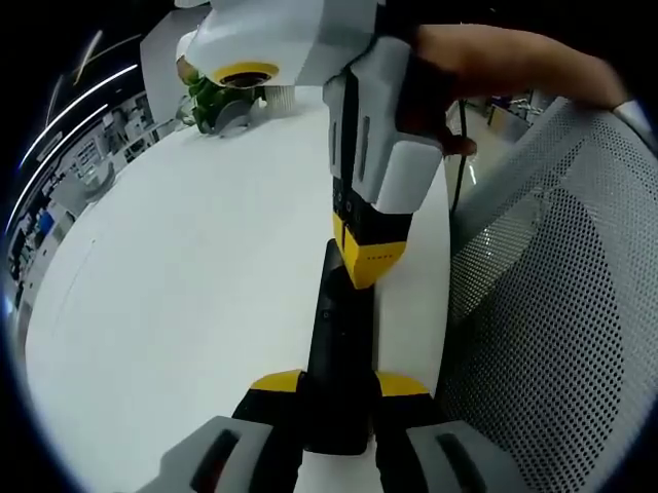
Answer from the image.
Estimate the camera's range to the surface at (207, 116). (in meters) 0.400 m
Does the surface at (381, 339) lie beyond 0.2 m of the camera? no
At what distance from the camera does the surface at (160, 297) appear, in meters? 0.153 m
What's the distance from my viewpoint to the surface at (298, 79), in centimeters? 8.4 cm
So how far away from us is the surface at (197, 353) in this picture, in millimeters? 125 mm
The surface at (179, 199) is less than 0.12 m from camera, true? no
